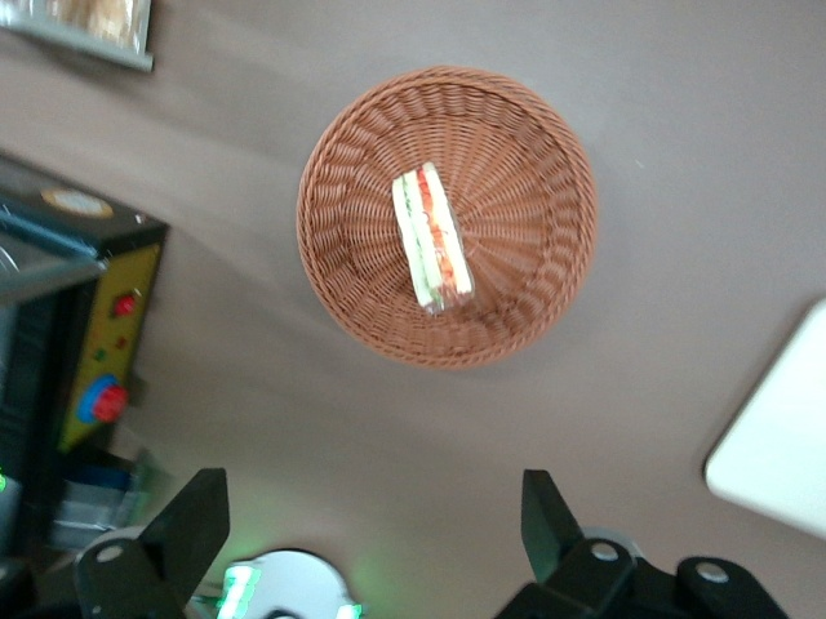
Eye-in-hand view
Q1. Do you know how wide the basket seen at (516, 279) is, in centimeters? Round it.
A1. Roughly 29 cm

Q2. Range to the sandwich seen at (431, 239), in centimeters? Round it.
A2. Roughly 46 cm

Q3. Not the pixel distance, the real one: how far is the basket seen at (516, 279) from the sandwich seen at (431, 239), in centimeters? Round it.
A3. Roughly 13 cm

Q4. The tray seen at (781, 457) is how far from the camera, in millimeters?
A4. Roughly 598 mm

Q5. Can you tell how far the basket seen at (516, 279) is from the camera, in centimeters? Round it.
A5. Roughly 54 cm

